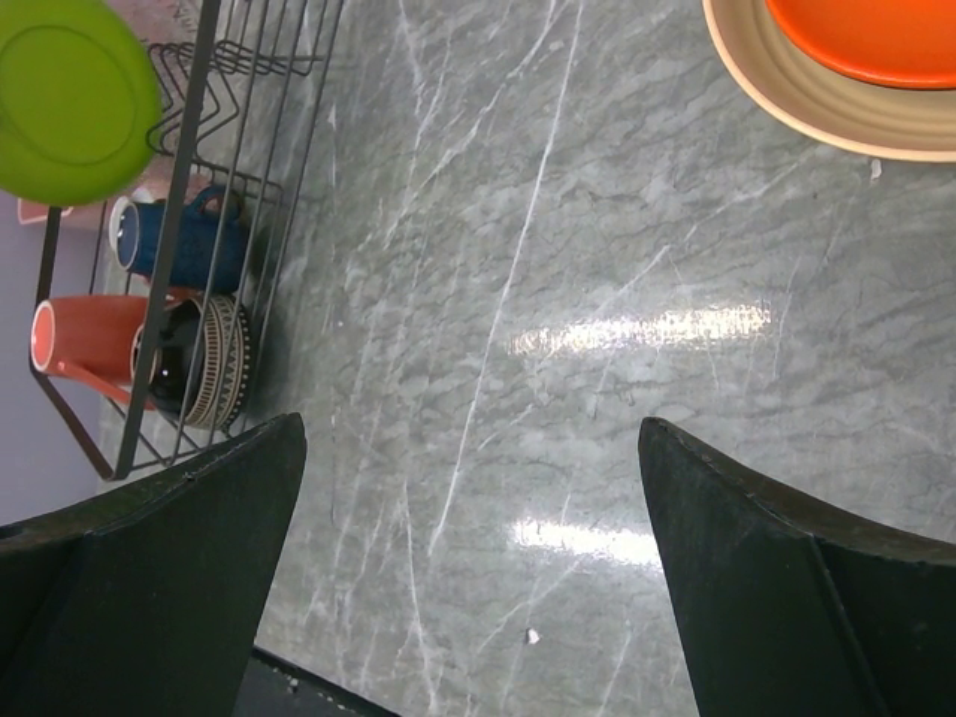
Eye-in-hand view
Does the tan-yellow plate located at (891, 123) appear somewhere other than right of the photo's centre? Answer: No
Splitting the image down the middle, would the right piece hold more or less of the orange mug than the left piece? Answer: Less
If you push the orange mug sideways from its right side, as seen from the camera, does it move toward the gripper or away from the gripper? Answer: Away from the gripper
